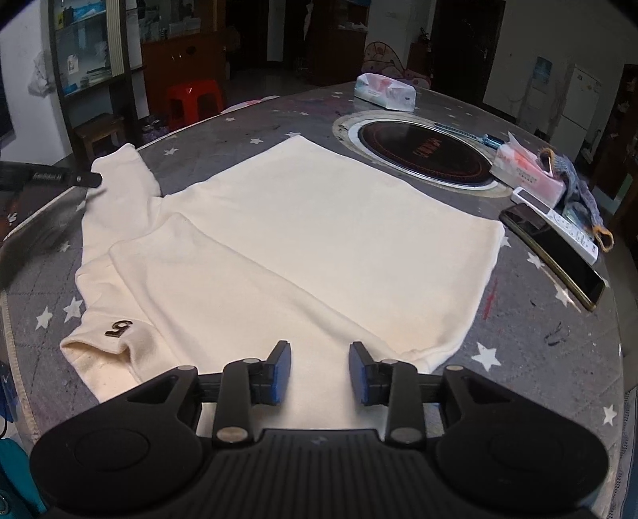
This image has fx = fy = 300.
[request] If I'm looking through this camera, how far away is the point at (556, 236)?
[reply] 28.4 cm
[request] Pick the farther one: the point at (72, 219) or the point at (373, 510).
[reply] The point at (72, 219)
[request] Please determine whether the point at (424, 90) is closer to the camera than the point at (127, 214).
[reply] Nope
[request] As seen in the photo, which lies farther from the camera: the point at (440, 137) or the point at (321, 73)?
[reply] The point at (321, 73)
